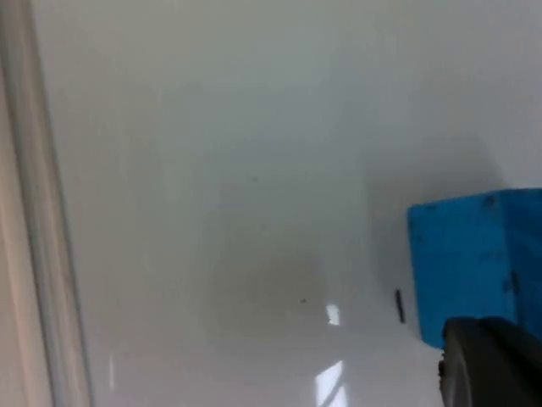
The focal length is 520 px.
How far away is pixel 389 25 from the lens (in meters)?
0.203

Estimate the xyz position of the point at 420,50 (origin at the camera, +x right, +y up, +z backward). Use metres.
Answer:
(0.057, 0.064, -0.205)

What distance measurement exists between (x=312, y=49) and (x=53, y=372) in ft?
0.460

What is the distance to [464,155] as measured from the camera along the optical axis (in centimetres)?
20.3

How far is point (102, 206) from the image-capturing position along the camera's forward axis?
0.168 meters

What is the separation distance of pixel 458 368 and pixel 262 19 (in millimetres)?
139

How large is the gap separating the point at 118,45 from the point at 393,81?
0.331ft

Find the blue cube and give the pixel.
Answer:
(478, 259)

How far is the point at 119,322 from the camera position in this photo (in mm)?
165

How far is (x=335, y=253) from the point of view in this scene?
0.608 feet

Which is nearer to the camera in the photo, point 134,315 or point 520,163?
point 134,315

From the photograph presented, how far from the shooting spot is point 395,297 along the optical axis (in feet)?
0.620

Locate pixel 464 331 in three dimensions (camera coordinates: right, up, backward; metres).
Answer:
(0.039, -0.025, -0.109)

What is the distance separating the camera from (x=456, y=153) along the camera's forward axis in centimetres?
20.3

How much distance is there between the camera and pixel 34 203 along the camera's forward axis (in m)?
0.164

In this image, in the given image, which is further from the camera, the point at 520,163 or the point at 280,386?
the point at 520,163

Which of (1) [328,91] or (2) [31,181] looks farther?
(1) [328,91]

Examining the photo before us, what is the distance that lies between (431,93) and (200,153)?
0.308ft
